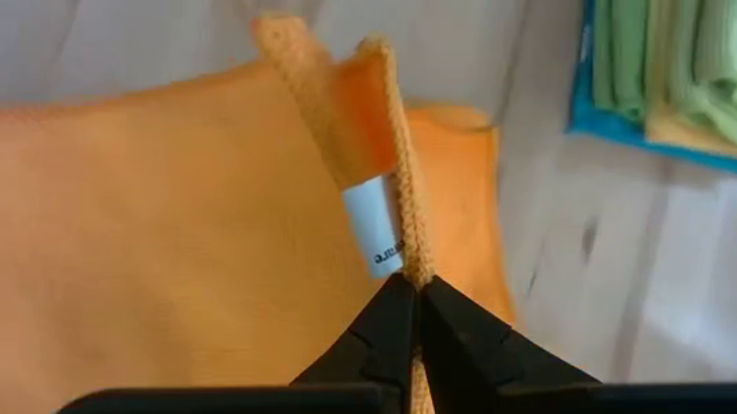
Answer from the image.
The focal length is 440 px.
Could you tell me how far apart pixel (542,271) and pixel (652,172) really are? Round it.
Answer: Roughly 0.09 m in a straight line.
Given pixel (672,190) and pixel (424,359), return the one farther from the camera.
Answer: Pixel (672,190) is farther.
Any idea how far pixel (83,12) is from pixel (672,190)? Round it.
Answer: About 0.31 m, straight-line.
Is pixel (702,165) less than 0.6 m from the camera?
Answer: yep
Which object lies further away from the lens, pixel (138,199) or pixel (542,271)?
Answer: Pixel (542,271) is the more distant one.
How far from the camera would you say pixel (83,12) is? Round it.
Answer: Somewhere near 0.18 m.
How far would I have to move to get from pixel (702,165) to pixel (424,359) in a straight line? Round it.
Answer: 0.25 m or so.
